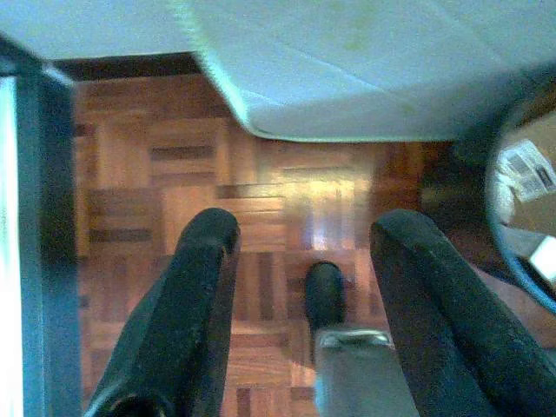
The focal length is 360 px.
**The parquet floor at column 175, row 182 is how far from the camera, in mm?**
656

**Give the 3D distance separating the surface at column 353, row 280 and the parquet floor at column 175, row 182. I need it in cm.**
37.3

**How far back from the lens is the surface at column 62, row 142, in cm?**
64.4

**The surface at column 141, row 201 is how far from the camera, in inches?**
25.8

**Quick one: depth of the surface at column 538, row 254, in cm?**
39.8

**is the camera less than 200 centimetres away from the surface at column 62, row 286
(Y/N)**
Y

